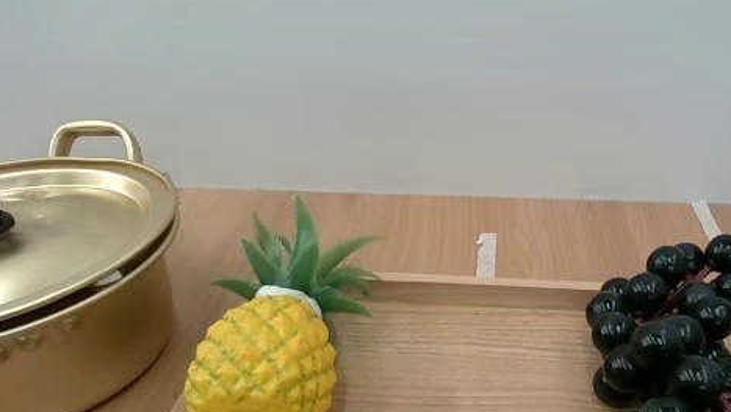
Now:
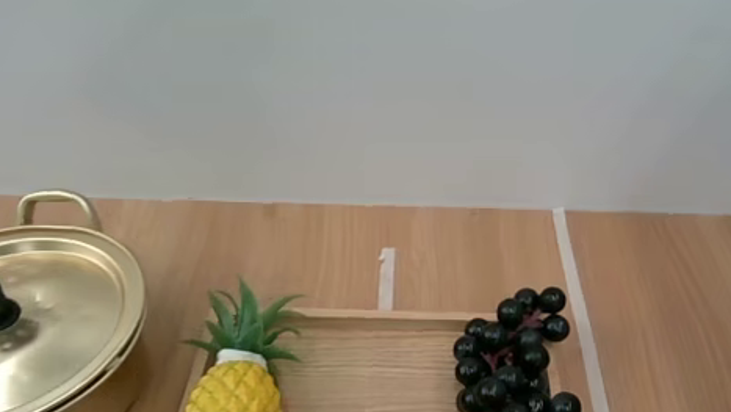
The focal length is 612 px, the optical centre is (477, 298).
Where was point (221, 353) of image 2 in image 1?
[260, 291]
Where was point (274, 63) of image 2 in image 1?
[365, 0]
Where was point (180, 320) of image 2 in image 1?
[223, 294]
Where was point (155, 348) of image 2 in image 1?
[186, 321]
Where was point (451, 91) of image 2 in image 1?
[571, 33]
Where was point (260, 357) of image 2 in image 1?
[313, 302]
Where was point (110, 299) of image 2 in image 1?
[128, 223]
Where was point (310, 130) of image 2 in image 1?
[401, 91]
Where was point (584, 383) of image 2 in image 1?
out of view
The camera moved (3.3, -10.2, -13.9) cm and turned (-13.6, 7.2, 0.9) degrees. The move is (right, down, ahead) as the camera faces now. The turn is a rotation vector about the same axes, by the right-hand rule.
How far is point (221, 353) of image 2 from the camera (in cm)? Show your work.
Match in image 1: (260, 291)
Lens distortion: small
Corrected for the turn = (260, 291) rotated by (13.6, -7.2, -0.9) degrees = (159, 142)
Parallax in y = 142 − 353 = -211 px
Pixels from centre = 142 − 298 = -156 px
Depth = (focal length × move down − pixels from centre × move ahead) ÷ parallax = (612 × (-10.2) − (-156) × (-13.9)) ÷ (-211) = (-6242.4 − 2168.4) ÷ (-211) = -8410.8 ÷ (-211) = 39.9 cm
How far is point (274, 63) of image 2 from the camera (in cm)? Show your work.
Match in image 1: (365, 0)
Lens distortion: small
Corrected for the turn = (365, 0) rotated by (13.6, -7.2, -0.9) degrees = (249, -221)
Parallax in y = -221 − 63 = -284 px
Pixels from centre = -221 − 298 = -519 px
Depth = (focal length × move down − pixels from centre × move ahead) ÷ parallax = (612 × (-10.2) − (-519) × (-13.9)) ÷ (-284) = (-6242.4 − 7214.1) ÷ (-284) = -13456.5 ÷ (-284) = 47.4 cm
